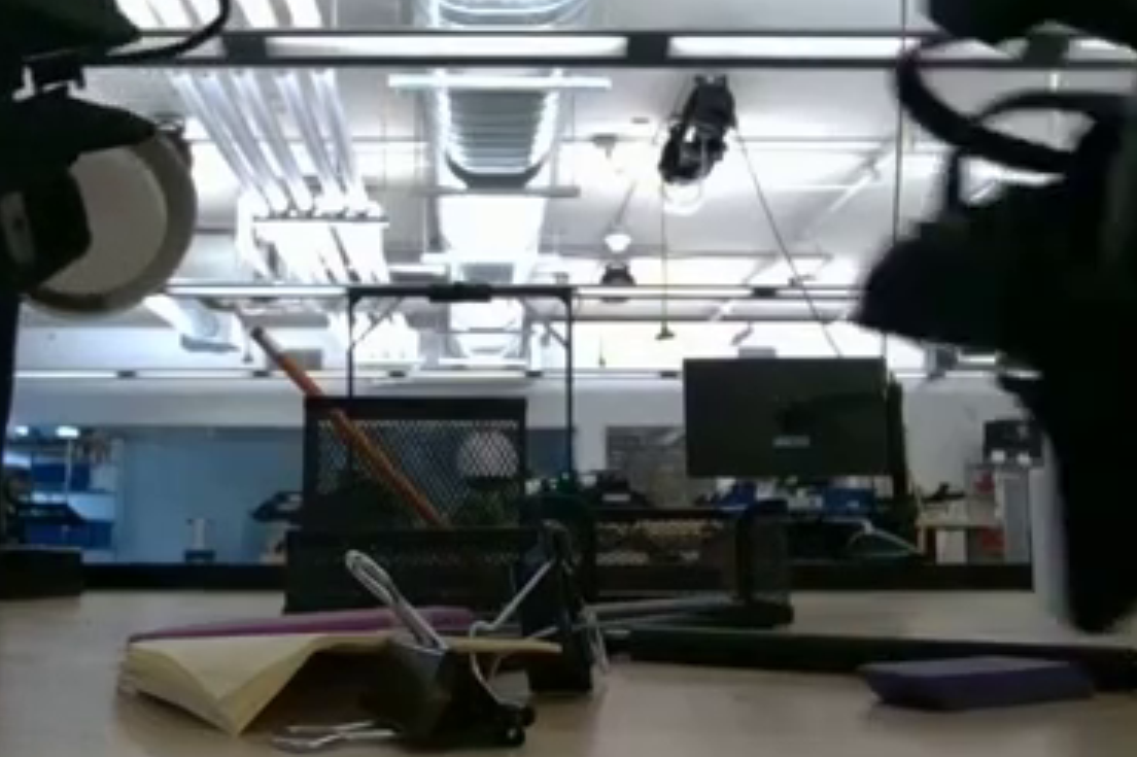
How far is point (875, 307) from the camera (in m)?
0.262
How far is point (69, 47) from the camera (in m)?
0.401
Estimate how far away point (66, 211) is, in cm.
40.8
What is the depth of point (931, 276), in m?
0.247
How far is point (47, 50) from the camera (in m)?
0.396
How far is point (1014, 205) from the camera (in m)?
0.302
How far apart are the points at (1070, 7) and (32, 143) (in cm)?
30.0
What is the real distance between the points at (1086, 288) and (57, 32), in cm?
28.8
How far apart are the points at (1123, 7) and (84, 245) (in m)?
0.361
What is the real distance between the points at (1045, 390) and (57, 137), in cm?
30.9
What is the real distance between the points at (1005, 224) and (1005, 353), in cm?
9.6
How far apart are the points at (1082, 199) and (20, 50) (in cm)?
37.2
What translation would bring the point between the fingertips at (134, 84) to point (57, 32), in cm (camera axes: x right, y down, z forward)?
-1.9, -1.2, -1.2
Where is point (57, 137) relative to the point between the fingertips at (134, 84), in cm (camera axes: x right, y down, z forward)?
-2.8, 1.4, 1.0
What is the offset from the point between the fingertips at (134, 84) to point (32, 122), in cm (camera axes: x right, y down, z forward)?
-3.9, 0.7, 1.5
